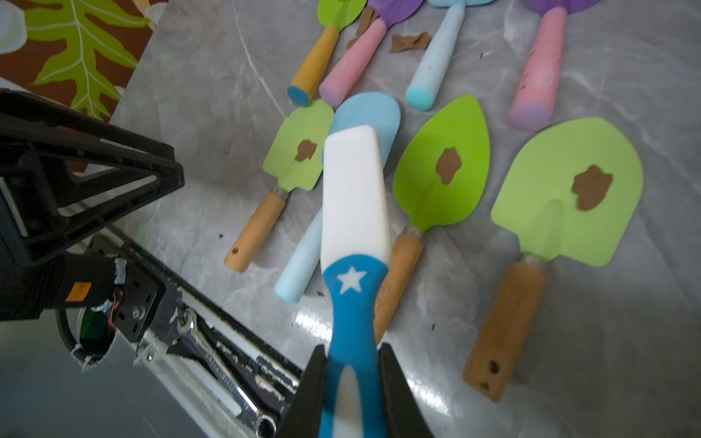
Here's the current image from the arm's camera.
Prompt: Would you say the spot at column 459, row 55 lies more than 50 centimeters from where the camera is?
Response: nope

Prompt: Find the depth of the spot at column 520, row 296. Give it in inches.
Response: 6.0 inches

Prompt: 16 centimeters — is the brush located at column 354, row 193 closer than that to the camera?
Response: yep

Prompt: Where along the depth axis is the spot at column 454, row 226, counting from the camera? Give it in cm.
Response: 20.0 centimeters

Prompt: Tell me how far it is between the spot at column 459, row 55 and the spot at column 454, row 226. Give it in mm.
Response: 155 millimeters

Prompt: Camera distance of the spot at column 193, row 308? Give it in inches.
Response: 11.3 inches

